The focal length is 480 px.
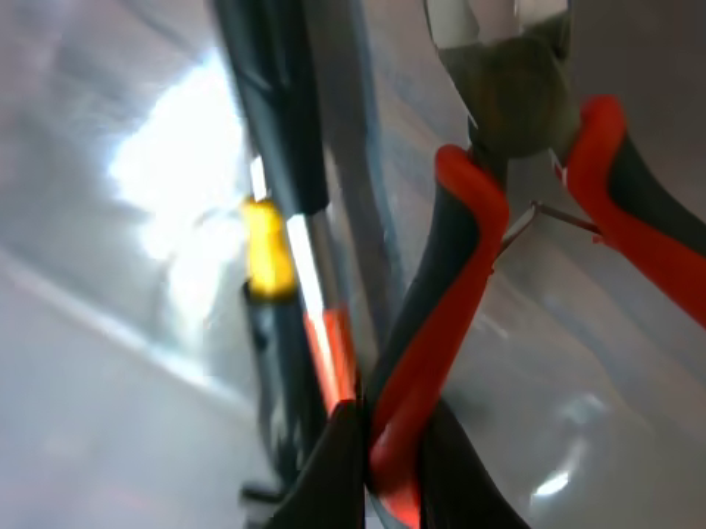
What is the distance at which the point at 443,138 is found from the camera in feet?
0.36

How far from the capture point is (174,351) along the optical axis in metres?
0.16

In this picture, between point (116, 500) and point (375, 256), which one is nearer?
point (375, 256)

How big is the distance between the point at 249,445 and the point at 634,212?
0.16 meters

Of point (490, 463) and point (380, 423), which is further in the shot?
point (490, 463)

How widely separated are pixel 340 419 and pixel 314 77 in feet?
0.22

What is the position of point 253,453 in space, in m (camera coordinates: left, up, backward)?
(0.038, -0.072, -0.185)

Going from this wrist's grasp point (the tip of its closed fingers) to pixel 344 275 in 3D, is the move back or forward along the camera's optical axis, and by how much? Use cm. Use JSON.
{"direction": "forward", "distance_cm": 3.9}

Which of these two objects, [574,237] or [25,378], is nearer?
[574,237]

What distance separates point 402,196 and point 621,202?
58 mm

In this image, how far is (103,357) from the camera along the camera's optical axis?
0.17m

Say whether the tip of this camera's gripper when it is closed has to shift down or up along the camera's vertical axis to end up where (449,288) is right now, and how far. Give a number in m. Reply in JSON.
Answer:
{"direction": "up", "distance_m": 0.031}

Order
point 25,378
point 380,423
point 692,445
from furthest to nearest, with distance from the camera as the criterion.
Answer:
point 25,378, point 692,445, point 380,423

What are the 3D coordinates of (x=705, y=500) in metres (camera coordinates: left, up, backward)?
(-0.133, -0.089, -0.170)

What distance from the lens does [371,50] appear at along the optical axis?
103 mm

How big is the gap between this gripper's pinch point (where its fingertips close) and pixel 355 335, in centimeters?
5.2

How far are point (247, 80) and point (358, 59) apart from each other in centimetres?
2.5

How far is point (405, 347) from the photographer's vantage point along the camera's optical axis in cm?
7.8

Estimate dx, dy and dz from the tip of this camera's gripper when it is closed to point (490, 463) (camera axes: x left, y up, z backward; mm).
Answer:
(-44, -39, -77)

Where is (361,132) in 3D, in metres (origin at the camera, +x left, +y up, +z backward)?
(-0.002, 0.031, -0.112)

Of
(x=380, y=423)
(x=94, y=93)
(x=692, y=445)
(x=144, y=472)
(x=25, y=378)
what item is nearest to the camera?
(x=380, y=423)

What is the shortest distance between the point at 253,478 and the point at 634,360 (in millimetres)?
148

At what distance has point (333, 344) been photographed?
117mm

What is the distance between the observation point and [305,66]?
0.10 metres

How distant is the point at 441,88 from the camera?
105mm

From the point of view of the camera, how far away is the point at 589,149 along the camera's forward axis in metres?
0.07

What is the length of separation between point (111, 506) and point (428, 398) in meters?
0.20
